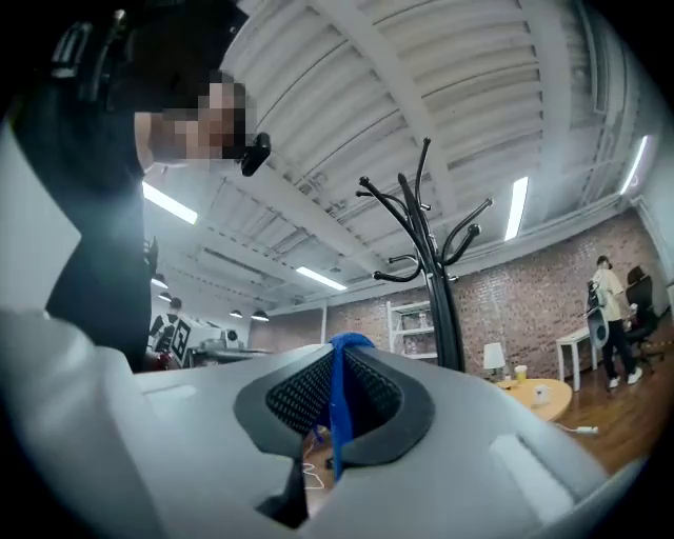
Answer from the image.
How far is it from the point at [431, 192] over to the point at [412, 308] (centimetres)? 196.5 centimetres
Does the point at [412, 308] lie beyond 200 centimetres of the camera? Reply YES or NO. YES
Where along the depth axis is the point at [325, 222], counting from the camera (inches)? 84.6 inches
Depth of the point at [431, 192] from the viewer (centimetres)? 184.0 centimetres
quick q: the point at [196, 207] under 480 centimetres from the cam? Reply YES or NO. YES
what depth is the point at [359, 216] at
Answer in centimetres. 230.0 centimetres
